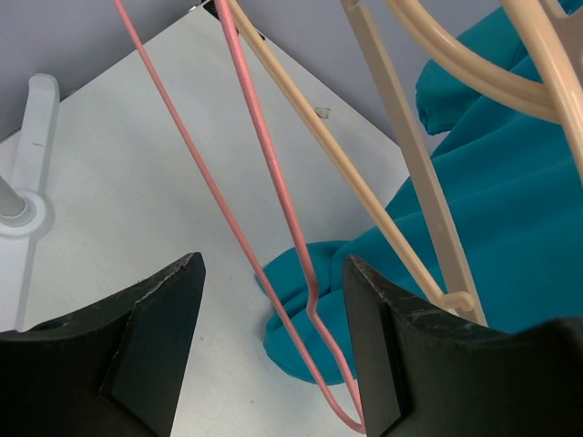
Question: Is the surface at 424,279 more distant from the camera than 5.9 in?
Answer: Yes.

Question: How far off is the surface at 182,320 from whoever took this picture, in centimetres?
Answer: 12 cm.

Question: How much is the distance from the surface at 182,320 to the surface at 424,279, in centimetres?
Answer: 13 cm.

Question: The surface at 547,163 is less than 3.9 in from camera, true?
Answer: No.

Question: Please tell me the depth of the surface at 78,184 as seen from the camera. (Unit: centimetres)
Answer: 45 cm.

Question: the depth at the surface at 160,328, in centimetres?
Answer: 10 cm.

